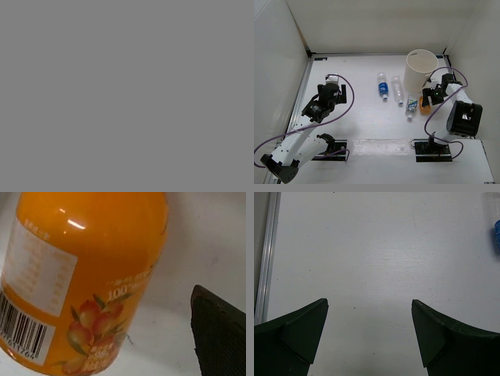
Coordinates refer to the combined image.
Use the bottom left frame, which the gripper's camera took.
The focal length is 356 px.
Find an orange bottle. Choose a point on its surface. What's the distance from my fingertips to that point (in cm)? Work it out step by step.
Where the fingertips would meet: at (91, 291), depth ~ 14.9 cm
Orange bottle: at (89, 247), depth ~ 12.4 cm
Forward = object depth - fingertip depth = 12.4 - 14.9 = -2.5 cm
Right of the fingertips ~ 0.0 cm
Down from the fingertips ~ -1.8 cm
Straight-line distance = sqrt(forward**2 + right**2 + down**2) = sqrt((-2.5)**2 + 0.0**2 + (-1.8)**2) = 3.1 cm
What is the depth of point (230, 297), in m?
0.190
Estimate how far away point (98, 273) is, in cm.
12.7
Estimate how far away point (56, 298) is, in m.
0.131
